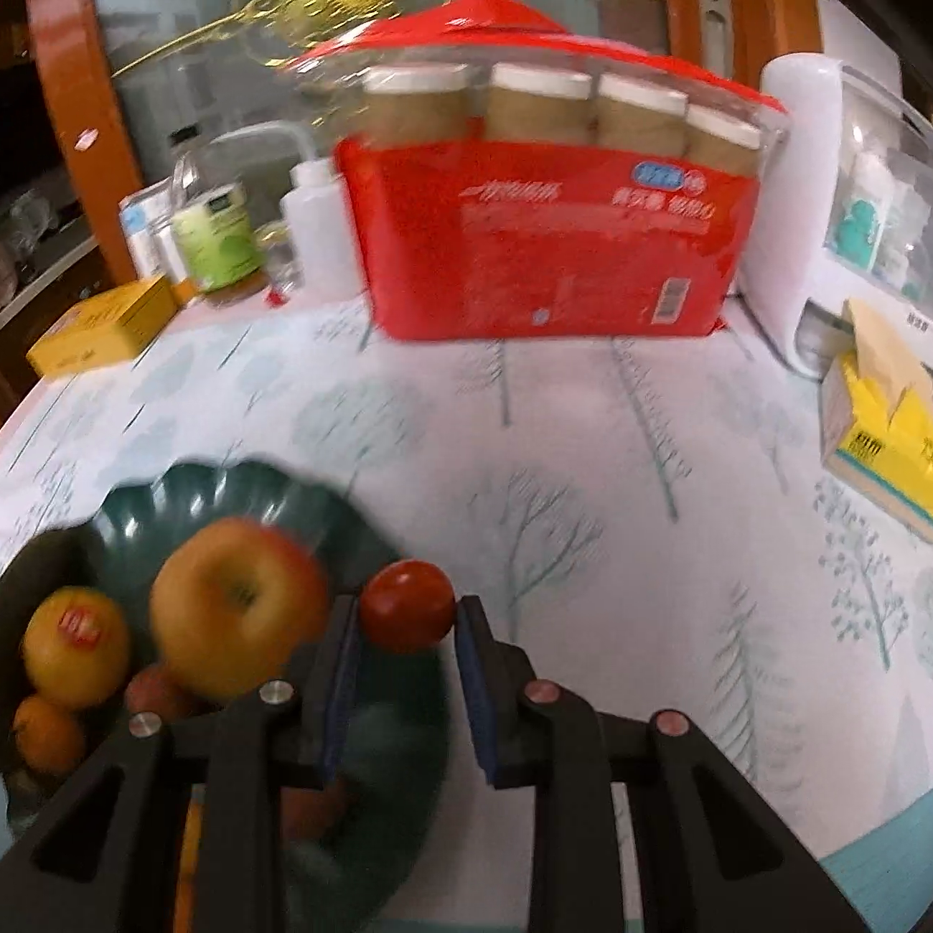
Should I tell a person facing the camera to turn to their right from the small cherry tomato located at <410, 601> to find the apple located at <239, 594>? yes
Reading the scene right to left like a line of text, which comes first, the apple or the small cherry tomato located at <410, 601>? the small cherry tomato
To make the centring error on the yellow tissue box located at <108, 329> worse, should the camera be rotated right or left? right
